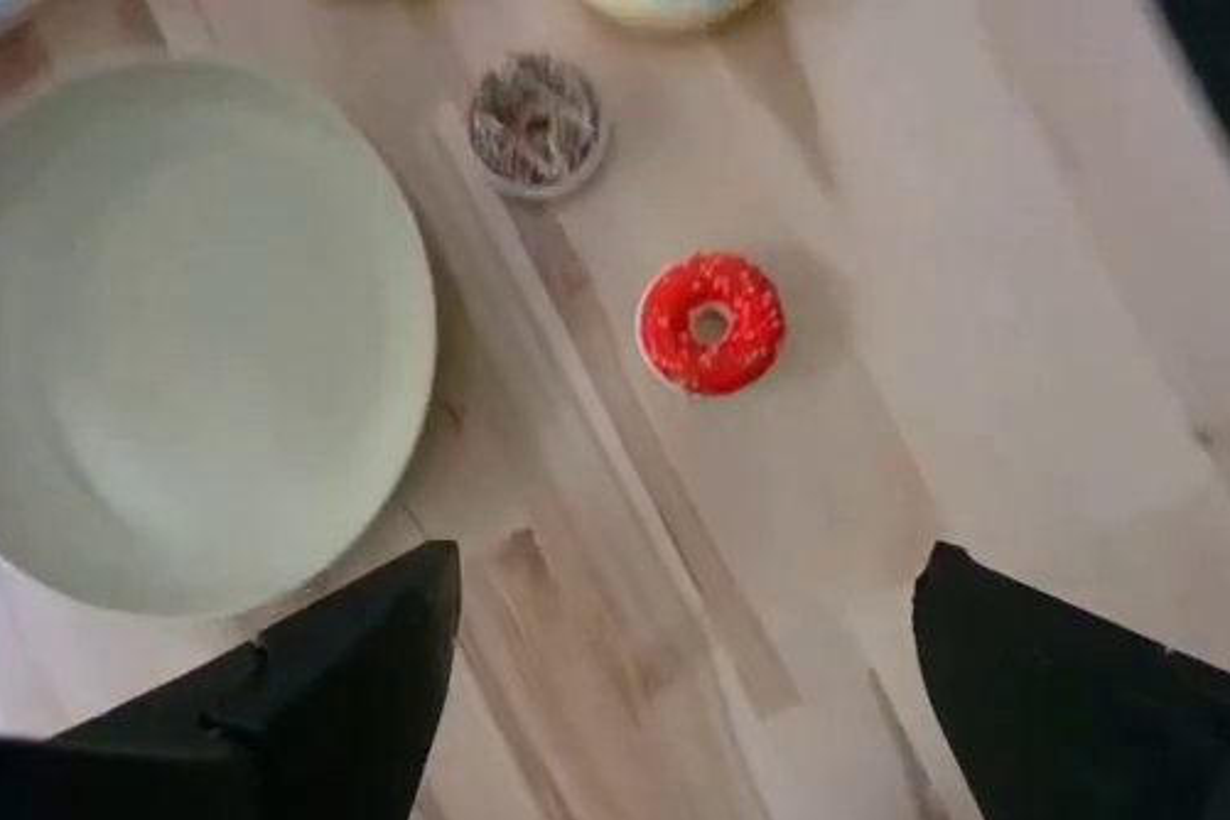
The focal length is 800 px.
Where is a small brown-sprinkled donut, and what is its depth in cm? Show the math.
Location: (536, 121)
Endpoints: (504, 63), (567, 190)
Apparent size = sqrt((567 - 504)**2 + (190 - 63)**2) = 142 px
True size ~ 5.4 cm
Depth = focal length * true size / apparent size = 800 * 5.4 / 142 = 30.4 cm
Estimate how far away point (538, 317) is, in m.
0.295
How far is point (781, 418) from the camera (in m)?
0.289
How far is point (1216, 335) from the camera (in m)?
0.276
